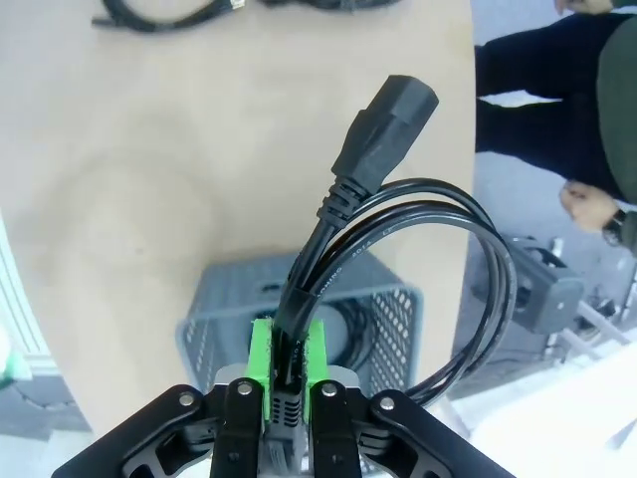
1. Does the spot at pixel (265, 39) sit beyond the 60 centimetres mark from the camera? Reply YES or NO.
NO.
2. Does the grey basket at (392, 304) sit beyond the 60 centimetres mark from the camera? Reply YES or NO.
NO.
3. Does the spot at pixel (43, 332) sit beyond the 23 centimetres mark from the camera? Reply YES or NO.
YES.
